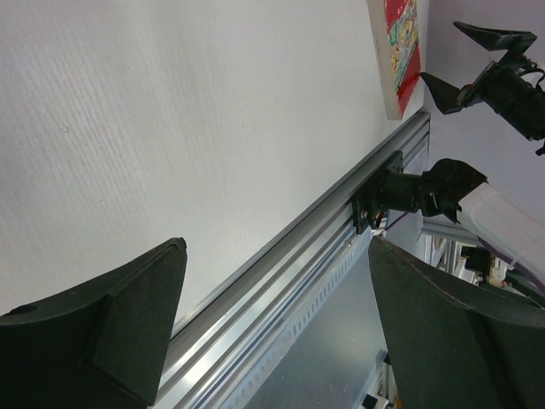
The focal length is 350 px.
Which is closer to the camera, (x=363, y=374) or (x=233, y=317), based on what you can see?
(x=233, y=317)

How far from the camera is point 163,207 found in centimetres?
24.6

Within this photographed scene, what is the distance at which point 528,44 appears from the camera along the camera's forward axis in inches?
20.92

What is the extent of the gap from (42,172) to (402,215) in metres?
0.668

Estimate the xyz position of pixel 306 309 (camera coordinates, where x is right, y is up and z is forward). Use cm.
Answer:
(4.4, -13.6, 44.8)

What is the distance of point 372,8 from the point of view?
442 mm

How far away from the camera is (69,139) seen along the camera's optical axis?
18.7 centimetres

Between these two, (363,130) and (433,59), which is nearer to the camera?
(363,130)

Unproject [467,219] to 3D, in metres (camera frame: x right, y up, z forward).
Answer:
(0.272, -0.022, 0.477)

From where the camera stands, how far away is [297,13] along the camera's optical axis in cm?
32.7

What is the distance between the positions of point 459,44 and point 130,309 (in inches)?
31.08

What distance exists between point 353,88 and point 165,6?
11.53 inches

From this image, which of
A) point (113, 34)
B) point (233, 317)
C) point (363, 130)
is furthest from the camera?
point (363, 130)

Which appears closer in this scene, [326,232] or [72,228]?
[72,228]

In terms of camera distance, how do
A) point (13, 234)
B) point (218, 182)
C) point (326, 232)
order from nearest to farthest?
1. point (13, 234)
2. point (218, 182)
3. point (326, 232)

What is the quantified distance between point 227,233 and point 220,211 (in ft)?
0.079

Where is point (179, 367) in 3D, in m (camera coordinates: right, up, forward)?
(-0.077, -0.135, 0.286)

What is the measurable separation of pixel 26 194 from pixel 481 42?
609mm

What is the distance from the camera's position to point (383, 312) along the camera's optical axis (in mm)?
128

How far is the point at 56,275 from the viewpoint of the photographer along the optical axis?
0.195 meters

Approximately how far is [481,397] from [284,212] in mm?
309

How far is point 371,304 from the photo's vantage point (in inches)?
26.55

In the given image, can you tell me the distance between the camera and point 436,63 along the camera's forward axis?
0.712 m
